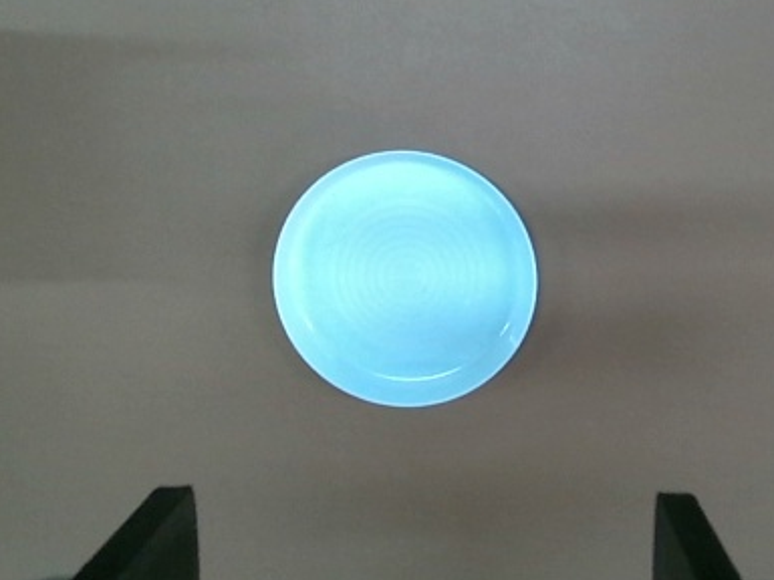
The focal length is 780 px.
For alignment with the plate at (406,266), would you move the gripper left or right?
It's left for the plate.

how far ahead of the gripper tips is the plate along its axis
0.399 m along the approach axis.

